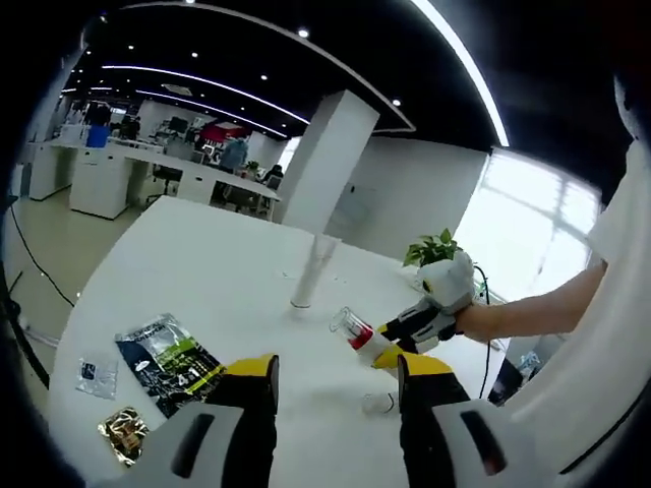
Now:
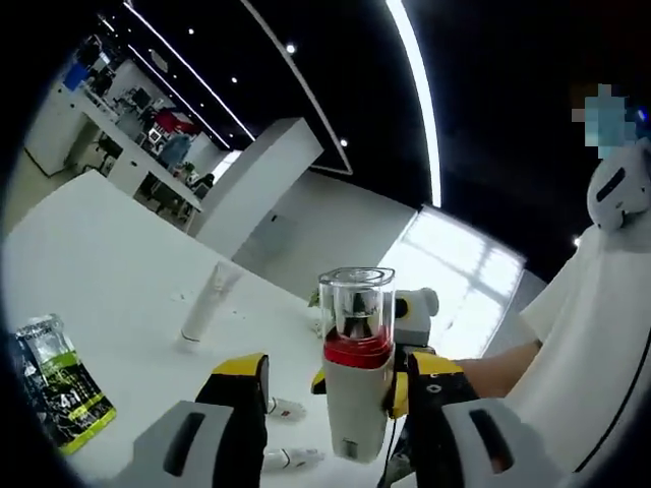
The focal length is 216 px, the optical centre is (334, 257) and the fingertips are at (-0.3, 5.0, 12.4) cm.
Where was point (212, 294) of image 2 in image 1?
[315, 262]
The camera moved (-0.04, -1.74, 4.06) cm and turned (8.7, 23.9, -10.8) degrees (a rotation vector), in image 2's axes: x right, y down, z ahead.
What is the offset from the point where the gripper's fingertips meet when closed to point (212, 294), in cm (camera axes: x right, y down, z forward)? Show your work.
Same point in image 1: (315, 262)
Lens distortion: too large to triangulate
Estimated depth ≈ 30.6 cm
Right of the camera ≈ -20.0 cm
Down from the camera ≈ 6.1 cm
From the fingertips = (right, down, depth) - fingertips = (-20.0, 6.1, 30.6) - (-0.3, 5.0, 12.4) = (-19.7, 1.1, 18.2) cm
Between the fingers? no
